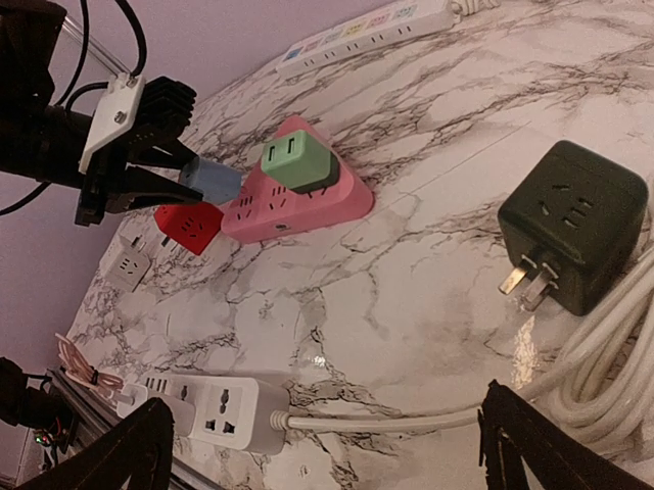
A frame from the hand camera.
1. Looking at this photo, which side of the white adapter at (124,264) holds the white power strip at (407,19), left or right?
Right
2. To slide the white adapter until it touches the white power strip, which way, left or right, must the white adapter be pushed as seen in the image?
Right
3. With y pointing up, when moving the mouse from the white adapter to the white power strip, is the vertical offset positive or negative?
Positive
